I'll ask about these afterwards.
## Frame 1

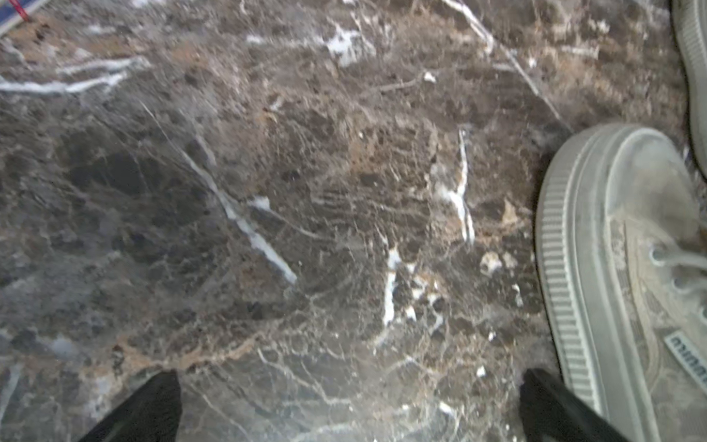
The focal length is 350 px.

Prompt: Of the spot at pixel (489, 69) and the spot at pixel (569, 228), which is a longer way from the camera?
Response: spot at pixel (489, 69)

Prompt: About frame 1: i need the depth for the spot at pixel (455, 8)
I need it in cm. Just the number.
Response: 25.6

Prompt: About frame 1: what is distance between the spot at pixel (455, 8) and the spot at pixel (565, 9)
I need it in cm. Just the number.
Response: 12.2

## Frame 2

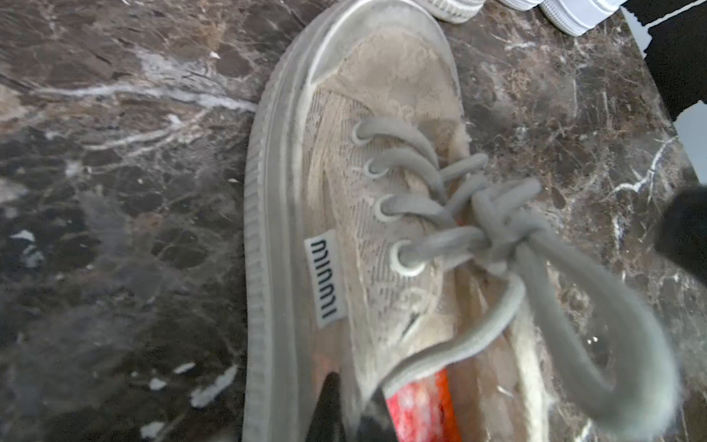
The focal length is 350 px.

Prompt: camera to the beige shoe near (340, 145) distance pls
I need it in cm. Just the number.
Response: 11.6

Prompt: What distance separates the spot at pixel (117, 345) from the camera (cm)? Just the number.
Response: 12.2

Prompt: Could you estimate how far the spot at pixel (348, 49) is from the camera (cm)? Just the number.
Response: 13.4

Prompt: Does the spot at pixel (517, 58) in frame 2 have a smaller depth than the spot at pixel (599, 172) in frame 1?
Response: no

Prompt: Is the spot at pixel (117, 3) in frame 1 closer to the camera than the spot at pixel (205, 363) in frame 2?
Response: no

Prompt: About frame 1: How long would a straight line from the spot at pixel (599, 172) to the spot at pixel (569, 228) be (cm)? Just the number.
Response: 3.5

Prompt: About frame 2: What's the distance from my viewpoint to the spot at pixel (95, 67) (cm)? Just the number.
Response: 13.1

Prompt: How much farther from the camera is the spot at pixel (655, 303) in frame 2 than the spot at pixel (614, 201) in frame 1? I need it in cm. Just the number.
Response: 10.9

